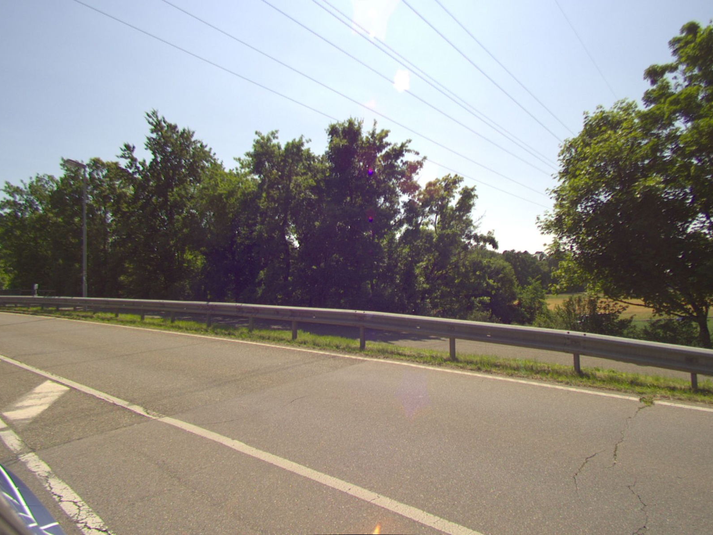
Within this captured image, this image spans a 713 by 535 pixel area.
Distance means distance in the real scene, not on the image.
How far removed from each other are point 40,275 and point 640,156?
4206 cm

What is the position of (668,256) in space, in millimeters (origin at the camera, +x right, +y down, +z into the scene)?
(7524, -262, 10554)

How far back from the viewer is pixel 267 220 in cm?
1912

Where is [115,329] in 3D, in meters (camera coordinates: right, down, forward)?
(-7.65, 1.91, 14.28)

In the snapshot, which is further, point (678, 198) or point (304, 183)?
point (304, 183)

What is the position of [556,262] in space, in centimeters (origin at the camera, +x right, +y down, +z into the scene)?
(606, -14, 1333)

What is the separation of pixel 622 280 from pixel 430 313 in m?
5.53

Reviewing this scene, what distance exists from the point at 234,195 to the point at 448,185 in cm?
872

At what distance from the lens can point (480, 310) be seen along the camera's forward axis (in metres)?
16.0

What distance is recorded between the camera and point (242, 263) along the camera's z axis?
2076 centimetres

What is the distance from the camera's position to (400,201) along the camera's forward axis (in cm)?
1758

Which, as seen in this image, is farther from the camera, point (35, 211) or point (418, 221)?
point (35, 211)

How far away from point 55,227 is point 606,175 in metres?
34.8

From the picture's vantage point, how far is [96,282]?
105 ft

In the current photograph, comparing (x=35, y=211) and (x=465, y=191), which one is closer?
(x=465, y=191)

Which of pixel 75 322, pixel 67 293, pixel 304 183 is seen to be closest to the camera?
pixel 75 322

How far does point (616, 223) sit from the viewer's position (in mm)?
10861

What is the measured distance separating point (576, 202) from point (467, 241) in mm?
5357

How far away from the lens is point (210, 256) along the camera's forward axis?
2509 cm

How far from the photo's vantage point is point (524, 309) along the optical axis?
5202 cm

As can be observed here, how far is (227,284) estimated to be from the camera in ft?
72.0

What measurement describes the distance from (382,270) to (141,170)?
20.0 metres

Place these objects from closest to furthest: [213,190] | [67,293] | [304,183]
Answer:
1. [213,190]
2. [304,183]
3. [67,293]
